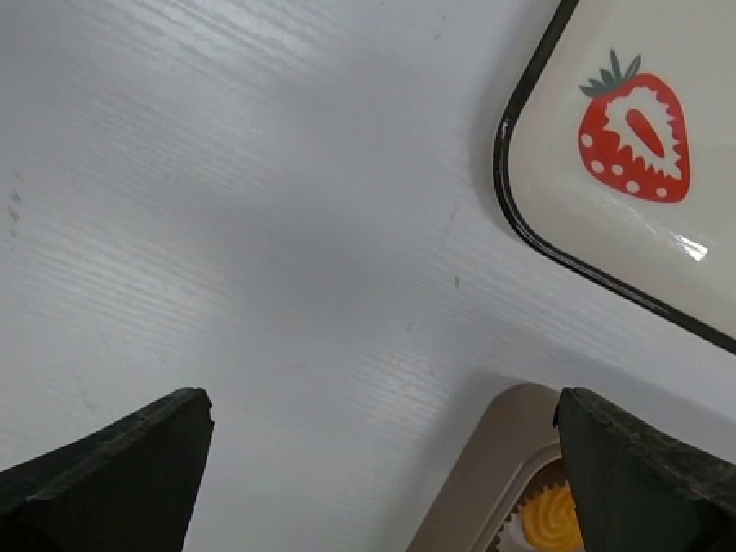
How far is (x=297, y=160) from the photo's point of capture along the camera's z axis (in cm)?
26.3

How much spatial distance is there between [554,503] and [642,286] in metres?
0.114

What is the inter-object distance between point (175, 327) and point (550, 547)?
0.695 feet

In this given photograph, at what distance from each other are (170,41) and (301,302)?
0.112m

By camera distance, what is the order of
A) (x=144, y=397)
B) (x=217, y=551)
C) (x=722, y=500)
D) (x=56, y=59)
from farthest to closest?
(x=217, y=551), (x=144, y=397), (x=56, y=59), (x=722, y=500)

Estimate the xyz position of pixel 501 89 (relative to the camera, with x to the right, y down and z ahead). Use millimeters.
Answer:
(54, -75, 260)

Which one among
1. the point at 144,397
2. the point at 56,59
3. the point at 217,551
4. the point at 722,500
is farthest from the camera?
the point at 217,551

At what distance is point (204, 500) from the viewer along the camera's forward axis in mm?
301

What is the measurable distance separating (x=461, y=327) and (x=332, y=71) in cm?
12.0

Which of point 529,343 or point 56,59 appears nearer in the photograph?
point 56,59

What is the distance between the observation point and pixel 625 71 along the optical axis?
0.849ft

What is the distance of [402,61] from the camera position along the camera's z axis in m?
0.255

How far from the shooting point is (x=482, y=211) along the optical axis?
27.3cm

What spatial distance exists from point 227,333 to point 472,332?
108 millimetres

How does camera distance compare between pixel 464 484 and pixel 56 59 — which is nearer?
pixel 56 59

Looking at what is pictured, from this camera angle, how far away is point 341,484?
0.997 ft

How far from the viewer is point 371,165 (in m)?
0.265

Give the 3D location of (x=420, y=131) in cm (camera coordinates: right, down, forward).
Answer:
(2.1, -5.8, 26.3)

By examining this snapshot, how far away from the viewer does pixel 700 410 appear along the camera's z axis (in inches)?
12.09

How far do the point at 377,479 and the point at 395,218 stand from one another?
128mm

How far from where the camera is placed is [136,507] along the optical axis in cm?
10.8

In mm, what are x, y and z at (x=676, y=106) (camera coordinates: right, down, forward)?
(129, -70, 264)
